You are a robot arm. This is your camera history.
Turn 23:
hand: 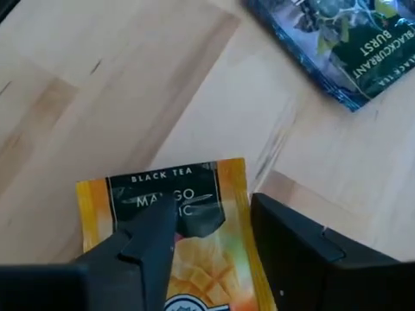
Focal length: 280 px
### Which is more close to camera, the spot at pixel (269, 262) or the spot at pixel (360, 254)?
The spot at pixel (360, 254) is closer to the camera.

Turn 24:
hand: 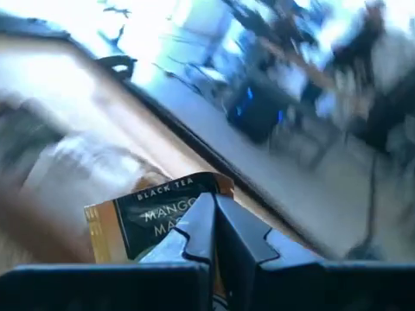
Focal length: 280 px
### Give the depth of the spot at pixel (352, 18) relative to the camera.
I'd say 2762 mm.

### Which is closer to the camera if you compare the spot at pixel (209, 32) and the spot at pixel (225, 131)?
The spot at pixel (225, 131) is closest.

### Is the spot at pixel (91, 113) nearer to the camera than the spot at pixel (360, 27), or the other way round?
The closer one is the spot at pixel (91, 113).

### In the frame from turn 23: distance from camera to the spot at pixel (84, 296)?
It's about 35 mm away.

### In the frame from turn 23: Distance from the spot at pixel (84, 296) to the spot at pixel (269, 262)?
Best guess: 67 mm.

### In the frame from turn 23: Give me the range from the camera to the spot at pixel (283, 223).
Looks like 80 mm.

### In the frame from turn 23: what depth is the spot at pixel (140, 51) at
156 mm, roughly.

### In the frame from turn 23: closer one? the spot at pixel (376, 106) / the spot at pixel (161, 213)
The closer one is the spot at pixel (161, 213).

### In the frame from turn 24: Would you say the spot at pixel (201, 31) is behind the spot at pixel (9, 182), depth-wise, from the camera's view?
Yes.

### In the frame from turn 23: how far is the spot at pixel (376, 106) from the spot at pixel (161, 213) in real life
Roughly 139 mm in a straight line.

